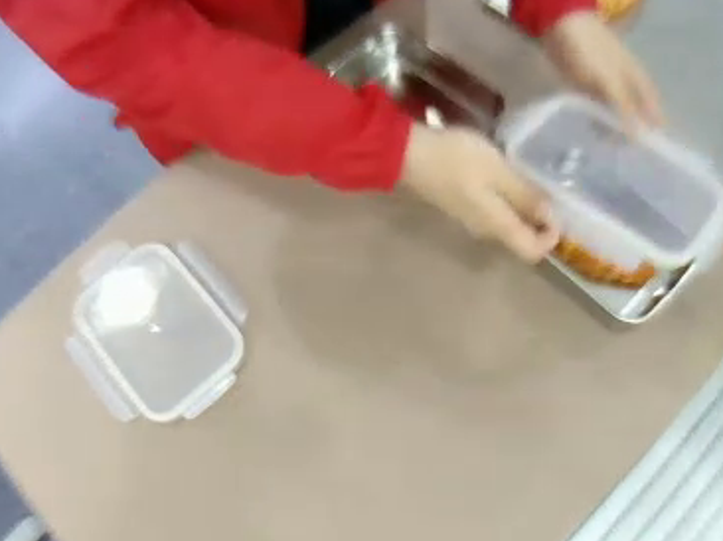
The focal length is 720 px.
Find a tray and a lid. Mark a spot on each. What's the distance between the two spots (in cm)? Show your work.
Tray: at (421, 77), depth ~ 79.3 cm
Lid: at (160, 338), depth ~ 72.6 cm
Gap across the image ~ 41.7 cm
Depth gap = 79.3 - 72.6 = 6.7 cm
Straight-line distance = sqrt(gap across the image**2 + depth gap**2) = sqrt(41.7**2 + 6.7**2) = 42.2 cm
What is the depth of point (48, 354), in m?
0.731
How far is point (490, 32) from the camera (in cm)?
82.2
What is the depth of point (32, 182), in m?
1.810
